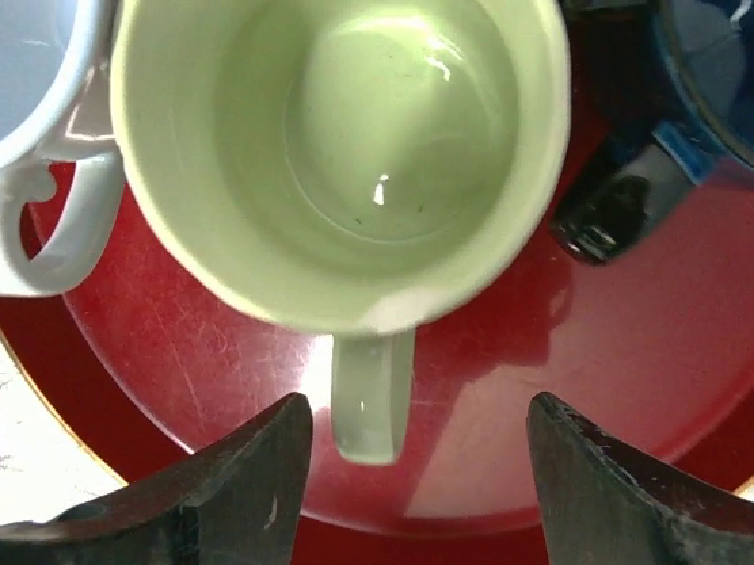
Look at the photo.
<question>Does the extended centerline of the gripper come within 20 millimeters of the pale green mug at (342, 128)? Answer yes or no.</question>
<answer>no</answer>
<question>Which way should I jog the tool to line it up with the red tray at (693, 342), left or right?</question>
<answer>right</answer>
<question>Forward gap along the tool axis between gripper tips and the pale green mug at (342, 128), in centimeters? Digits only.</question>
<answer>8.5</answer>
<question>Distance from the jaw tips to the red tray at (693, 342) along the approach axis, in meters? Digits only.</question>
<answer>0.048</answer>
